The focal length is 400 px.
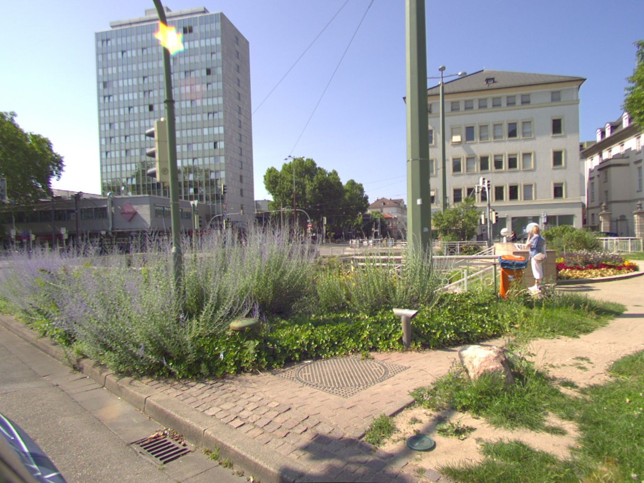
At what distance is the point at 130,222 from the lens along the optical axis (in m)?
63.4

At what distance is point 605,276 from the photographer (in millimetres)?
11660

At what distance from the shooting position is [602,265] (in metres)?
12.9

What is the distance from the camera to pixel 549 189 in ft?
152

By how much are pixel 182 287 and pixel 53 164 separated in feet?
243

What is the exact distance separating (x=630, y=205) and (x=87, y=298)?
198ft

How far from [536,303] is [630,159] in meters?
55.5

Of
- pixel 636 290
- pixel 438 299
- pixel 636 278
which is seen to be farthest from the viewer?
pixel 636 278

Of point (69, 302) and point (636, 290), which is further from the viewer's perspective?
point (636, 290)

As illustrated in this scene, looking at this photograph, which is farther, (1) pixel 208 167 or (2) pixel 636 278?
(1) pixel 208 167

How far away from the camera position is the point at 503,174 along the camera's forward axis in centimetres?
4753

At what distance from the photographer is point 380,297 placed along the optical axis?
590cm

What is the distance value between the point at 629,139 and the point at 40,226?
86273 millimetres

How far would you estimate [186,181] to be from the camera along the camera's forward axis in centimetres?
7970

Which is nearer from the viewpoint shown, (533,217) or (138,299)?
(138,299)

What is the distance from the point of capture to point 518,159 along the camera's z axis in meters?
47.0

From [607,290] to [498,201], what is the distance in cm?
4130

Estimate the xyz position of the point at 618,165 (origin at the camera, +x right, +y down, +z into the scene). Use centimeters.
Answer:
(3738, -928, 4911)

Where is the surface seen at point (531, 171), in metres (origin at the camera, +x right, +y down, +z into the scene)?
(24.86, -8.11, 46.71)

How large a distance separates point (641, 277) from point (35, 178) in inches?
2750

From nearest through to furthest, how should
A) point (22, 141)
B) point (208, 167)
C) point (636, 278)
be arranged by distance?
1. point (636, 278)
2. point (22, 141)
3. point (208, 167)

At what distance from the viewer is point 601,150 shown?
184 ft

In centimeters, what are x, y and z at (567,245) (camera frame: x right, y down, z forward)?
(836, 12, 1334)
